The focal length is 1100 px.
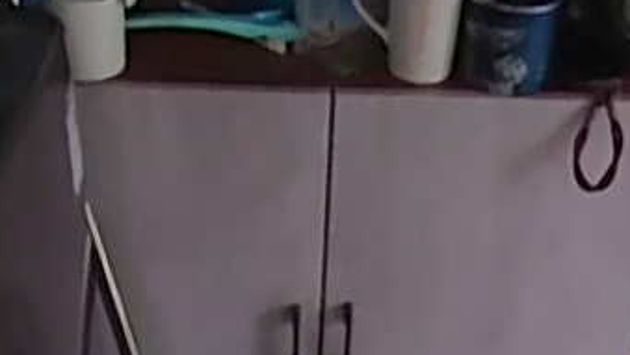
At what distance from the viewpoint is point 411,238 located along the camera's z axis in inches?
53.52

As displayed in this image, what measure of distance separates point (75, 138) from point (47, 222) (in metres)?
0.144

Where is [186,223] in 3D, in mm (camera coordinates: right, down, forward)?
(-149, 54, 1312)

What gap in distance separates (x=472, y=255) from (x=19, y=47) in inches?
24.49

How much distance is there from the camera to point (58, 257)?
4.033ft

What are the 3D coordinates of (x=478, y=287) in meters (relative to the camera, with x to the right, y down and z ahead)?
(0.210, 0.141, 1.402)

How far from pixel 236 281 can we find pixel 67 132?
1.242 ft

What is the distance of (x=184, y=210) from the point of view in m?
1.303

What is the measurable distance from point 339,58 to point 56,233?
390 millimetres

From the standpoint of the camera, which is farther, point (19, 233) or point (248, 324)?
point (248, 324)

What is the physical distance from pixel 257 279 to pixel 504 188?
32.5 centimetres

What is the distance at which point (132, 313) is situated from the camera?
1345 mm

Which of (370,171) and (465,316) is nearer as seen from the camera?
(370,171)

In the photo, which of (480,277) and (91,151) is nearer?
(91,151)

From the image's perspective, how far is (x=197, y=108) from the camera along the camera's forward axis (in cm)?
125.8

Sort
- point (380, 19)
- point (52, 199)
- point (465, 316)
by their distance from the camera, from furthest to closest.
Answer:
point (465, 316) → point (380, 19) → point (52, 199)

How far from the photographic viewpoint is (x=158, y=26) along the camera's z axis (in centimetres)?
129.7

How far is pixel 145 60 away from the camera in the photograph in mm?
1249

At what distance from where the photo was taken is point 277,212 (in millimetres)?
1346

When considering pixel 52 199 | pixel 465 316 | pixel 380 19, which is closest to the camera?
pixel 52 199

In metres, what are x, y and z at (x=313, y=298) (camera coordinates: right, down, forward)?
(-0.002, 0.152, 1.398)

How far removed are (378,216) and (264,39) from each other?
0.825 ft

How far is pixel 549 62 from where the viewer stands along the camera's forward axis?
1248 millimetres
